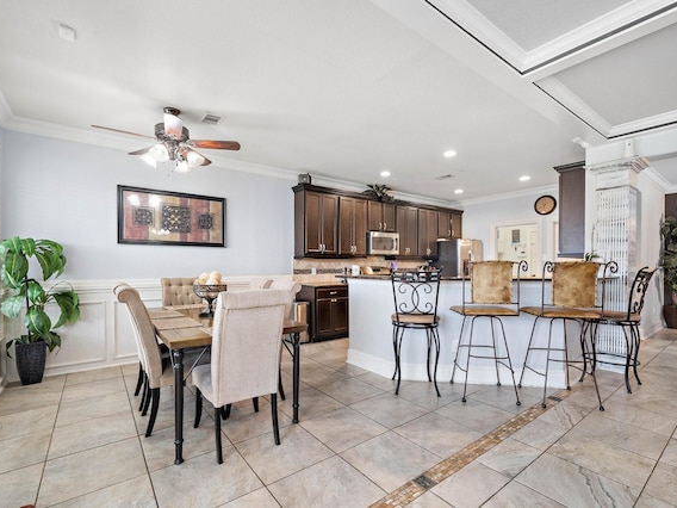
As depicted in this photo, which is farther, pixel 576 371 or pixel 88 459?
pixel 576 371

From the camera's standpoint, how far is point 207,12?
197cm

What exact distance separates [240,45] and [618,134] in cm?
402

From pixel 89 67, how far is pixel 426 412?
3.62 metres

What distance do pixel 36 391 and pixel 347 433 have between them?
2.93 meters

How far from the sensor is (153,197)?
4169 millimetres

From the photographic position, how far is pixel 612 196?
403 centimetres

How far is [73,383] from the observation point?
3300mm

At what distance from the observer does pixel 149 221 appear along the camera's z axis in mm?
4141

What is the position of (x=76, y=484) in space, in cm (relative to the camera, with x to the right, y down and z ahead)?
(-140, 123, 179)

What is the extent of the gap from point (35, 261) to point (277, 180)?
3.12m

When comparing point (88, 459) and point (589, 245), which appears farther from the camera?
point (589, 245)

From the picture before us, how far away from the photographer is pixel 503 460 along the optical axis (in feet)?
6.72

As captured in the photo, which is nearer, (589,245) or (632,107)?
(632,107)

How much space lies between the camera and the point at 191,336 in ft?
6.61

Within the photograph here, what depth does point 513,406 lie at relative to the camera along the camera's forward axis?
2.81m

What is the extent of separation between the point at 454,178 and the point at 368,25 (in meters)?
4.19

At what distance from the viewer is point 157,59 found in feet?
7.85

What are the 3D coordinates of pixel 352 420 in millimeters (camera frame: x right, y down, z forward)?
(96, 1227, 2555)

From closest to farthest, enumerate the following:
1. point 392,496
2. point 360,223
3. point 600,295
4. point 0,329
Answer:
point 392,496, point 0,329, point 600,295, point 360,223

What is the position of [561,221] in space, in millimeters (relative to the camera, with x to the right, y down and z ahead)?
(3028, -446, 4824)

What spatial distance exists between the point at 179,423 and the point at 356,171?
4.36 metres

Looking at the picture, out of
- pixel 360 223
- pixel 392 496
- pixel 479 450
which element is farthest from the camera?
pixel 360 223
